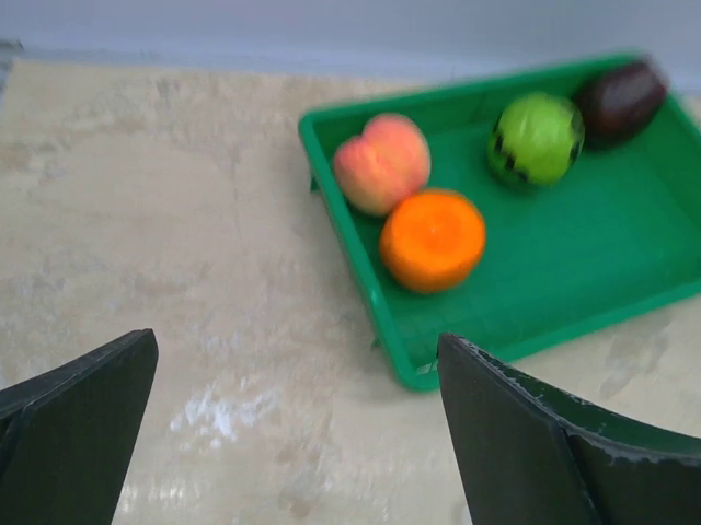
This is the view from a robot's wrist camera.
Input: If I drew a straight line from the green rectangular plastic tray seen at (x=615, y=317) to the spot at (x=418, y=326), how long would it be?
Output: around 14.3 centimeters
Input: How far does the green rectangular plastic tray seen at (x=615, y=317) lie from the point of view of this shot?
Output: around 35.6 centimeters
Input: How far is the spot at (x=154, y=461) from where the picture was taken?
Output: around 31.7 centimeters
Input: Would you say the spot at (x=655, y=30) or the spot at (x=586, y=291) is farther from the camera?
Output: the spot at (x=655, y=30)
Input: Say which is more distant from the camera: the spot at (x=96, y=413) or the spot at (x=81, y=104).
Output: the spot at (x=81, y=104)
Input: Give me the range from the camera to the spot at (x=418, y=326).
Output: around 39.1 centimeters
